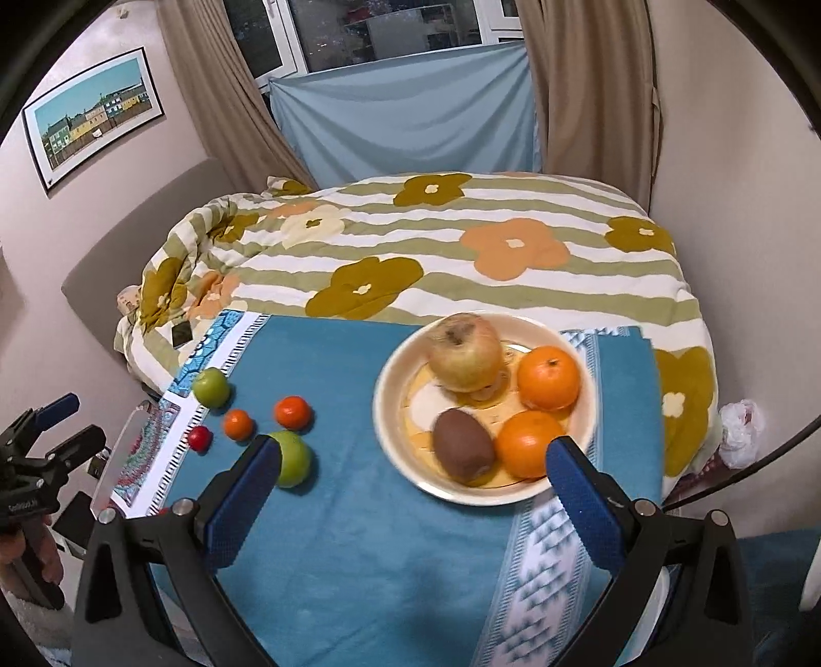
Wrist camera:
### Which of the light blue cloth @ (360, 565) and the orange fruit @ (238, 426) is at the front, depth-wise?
The light blue cloth

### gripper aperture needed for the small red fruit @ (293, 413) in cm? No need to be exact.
About 4 centimeters

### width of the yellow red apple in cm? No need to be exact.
About 7 centimeters

